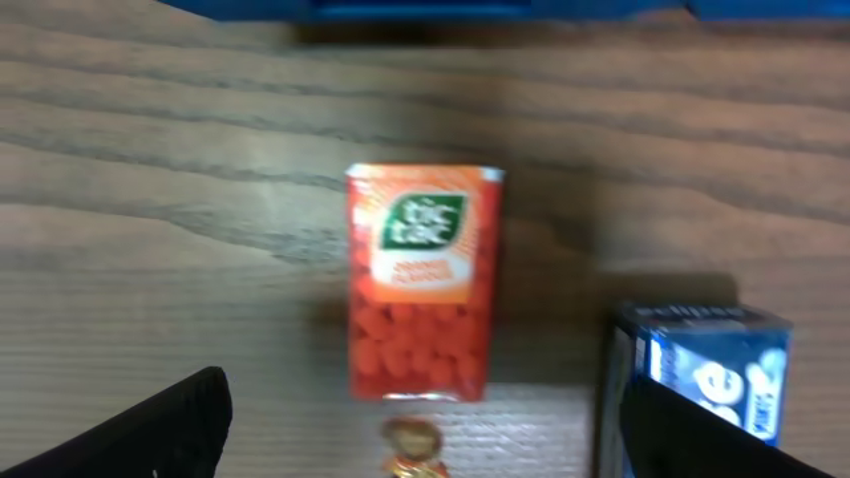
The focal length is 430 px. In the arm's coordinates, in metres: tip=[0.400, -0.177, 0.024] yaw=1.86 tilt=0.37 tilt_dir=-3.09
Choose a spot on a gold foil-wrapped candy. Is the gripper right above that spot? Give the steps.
Gold foil-wrapped candy: pixel (415, 445)
Going straight down, the gripper lands at: (415, 364)
Error right in the picture ≈ 0.001 m
Error up in the picture ≈ -0.032 m
Picture right, in the arm's axes = (cos(yaw), sin(yaw)) = (cos(1.86), sin(1.86)) = (-0.285, 0.958)
Picture up, in the arm's axes = (-sin(yaw), cos(yaw)) = (-0.958, -0.285)
Move = error right × picture right + error up × picture up = 0.001 × (-0.285, 0.958) + (-0.032) × (-0.958, -0.285) = (0.030, 0.010) m
Goal = tip + move = (0.400, -0.177) + (0.030, 0.010) = (0.430, -0.167) m
Distance to move = √(0.030² + 0.010²) = 0.032 m
Lined up (within 0.02 m)? 0.032 ≥ 0.02, so no
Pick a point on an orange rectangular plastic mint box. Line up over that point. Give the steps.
Orange rectangular plastic mint box: pixel (423, 280)
Going straight down, the gripper lands at: (415, 364)
Error right in the picture ≈ 0.002 m
Error up in the picture ≈ 0.023 m
Picture right, in the arm's axes = (cos(yaw), sin(yaw)) = (cos(1.86), sin(1.86)) = (-0.285, 0.958)
Picture up, in the arm's axes = (-sin(yaw), cos(yaw)) = (-0.958, -0.285)
Move = error right × picture right + error up × picture up = 0.002 × (-0.285, 0.958) + 0.023 × (-0.958, -0.285) = (-0.023, -0.005) m
Goal = tip + move = (0.400, -0.177) + (-0.023, -0.005) = (0.377, -0.182) m
Distance to move = √((-0.023)² + (-0.005)²) = 0.024 m
Lined up before the move (within 0.02 m)? 0.024 ≥ 0.02, so no
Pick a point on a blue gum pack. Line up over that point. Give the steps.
Blue gum pack: pixel (711, 372)
Going straight down, the gripper lands at: (415, 364)
Error right in the picture ≈ 0.073 m
Error up in the picture ≈ 0.002 m
Picture right, in the arm's axes = (cos(yaw), sin(yaw)) = (cos(1.86), sin(1.86)) = (-0.285, 0.958)
Picture up, in the arm's axes = (-sin(yaw), cos(yaw)) = (-0.958, -0.285)
Move = error right × picture right + error up × picture up = 0.073 × (-0.285, 0.958) + 0.002 × (-0.958, -0.285) = (-0.023, 0.069) m
Goal = tip + move = (0.400, -0.177) + (-0.023, 0.069) = (0.377, -0.108) m
Distance to move = √((-0.023)² + 0.069²) = 0.073 m
Lined up before the move (within 0.02 m)? 0.073 ≥ 0.02, so no
